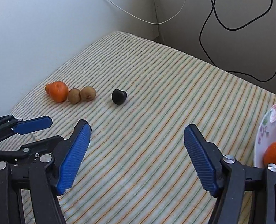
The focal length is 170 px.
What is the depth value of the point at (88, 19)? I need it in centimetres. roughly 34.8 centimetres
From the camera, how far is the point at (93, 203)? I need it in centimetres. roughly 17.8 centimetres
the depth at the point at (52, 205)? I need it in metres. roughly 0.049 metres
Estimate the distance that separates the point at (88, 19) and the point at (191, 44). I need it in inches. roughly 13.0 inches
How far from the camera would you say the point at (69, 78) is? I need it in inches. roughly 12.8 inches
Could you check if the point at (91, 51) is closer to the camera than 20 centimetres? no
